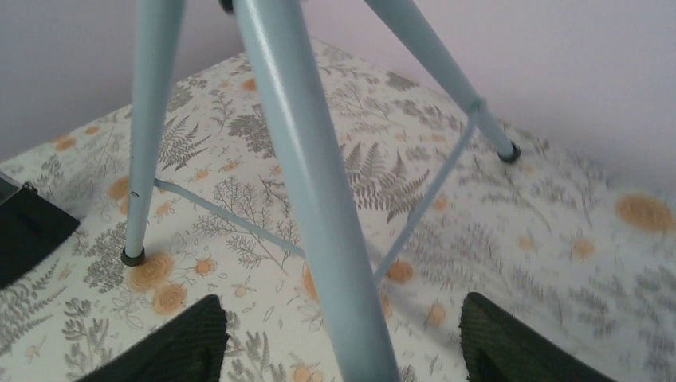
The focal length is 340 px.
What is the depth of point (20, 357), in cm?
28.0
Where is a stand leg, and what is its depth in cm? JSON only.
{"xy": [271, 21], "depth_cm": 6.3}
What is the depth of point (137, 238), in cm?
26.8
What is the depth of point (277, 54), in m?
0.063
